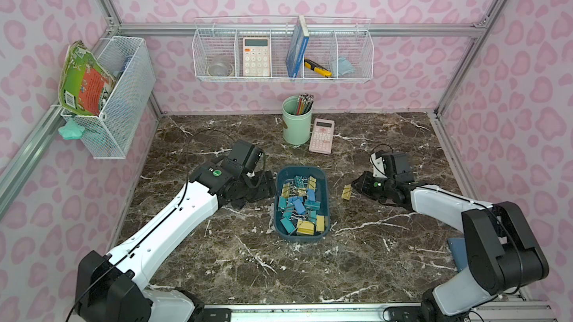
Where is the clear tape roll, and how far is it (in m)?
(214, 69), 0.990 m
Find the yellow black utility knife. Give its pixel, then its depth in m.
(311, 64), 0.999 m
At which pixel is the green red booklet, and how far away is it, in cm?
(84, 84), 74.5 cm
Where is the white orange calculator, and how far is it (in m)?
(255, 50), 0.955 m
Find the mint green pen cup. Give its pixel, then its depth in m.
(297, 130), 1.110 m
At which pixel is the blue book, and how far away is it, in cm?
(298, 47), 88.9 cm
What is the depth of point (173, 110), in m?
1.271
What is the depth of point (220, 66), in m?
0.956
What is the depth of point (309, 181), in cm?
99.9
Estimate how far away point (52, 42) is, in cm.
72.1
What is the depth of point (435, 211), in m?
0.609
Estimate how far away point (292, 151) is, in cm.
111.0
